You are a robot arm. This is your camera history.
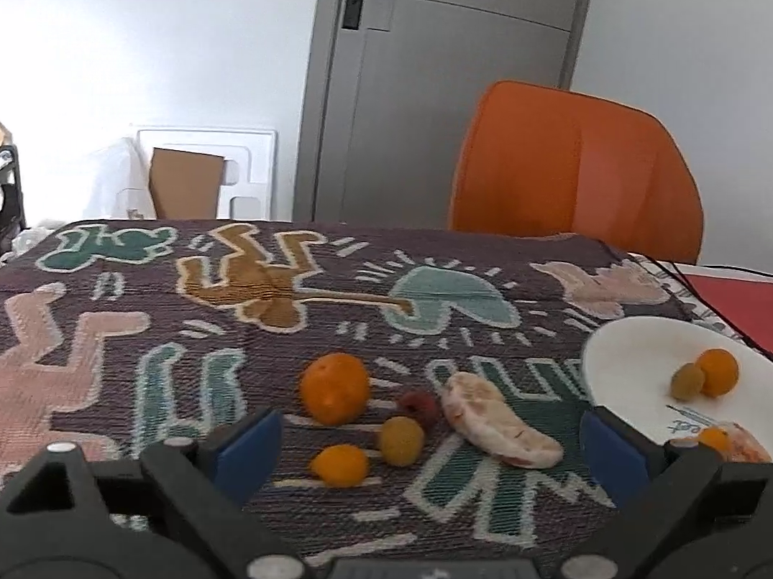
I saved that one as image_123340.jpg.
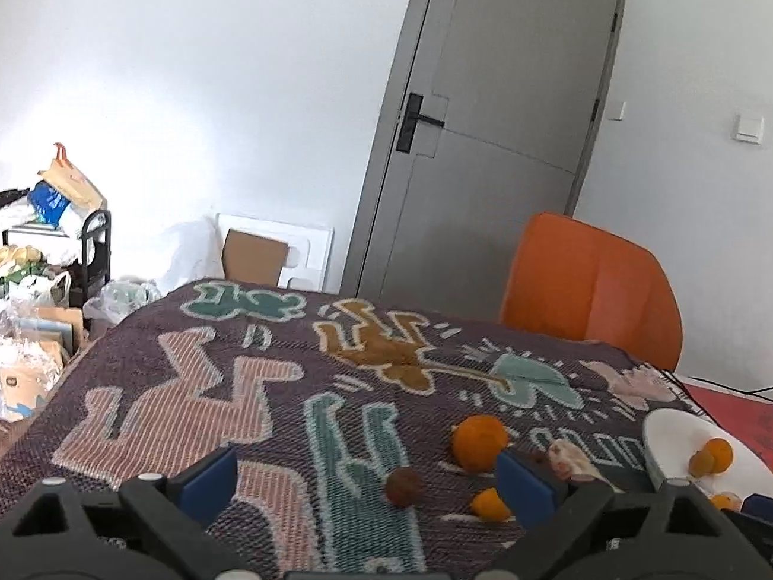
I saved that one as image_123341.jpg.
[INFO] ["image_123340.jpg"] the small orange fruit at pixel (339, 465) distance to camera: 25 cm.
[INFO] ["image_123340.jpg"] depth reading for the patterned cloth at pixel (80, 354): 30 cm.
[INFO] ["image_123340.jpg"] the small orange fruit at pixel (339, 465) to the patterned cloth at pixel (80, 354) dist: 20 cm.
